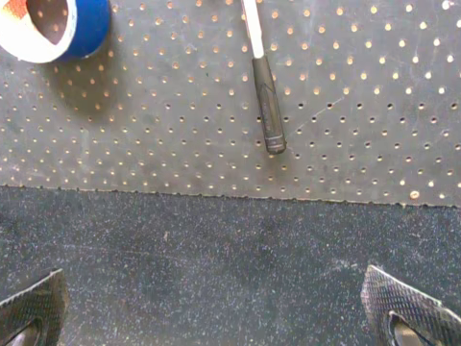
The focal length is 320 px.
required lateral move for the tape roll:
left
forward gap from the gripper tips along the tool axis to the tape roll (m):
0.25
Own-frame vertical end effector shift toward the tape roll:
up
